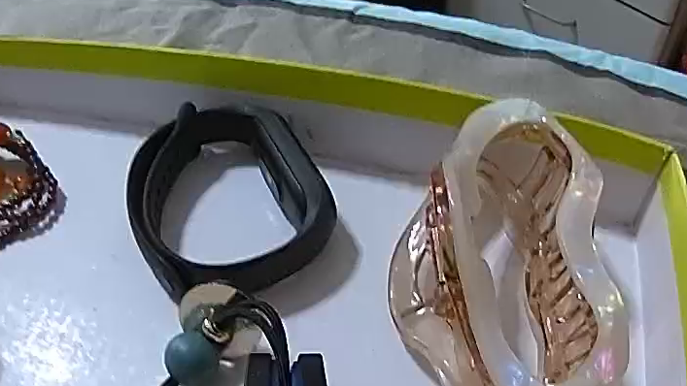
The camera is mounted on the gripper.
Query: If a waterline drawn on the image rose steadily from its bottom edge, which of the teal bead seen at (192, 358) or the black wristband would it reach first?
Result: the teal bead
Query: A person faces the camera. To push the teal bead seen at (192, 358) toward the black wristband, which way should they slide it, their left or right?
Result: left
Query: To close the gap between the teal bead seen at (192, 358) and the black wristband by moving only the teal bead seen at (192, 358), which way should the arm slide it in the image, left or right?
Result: right
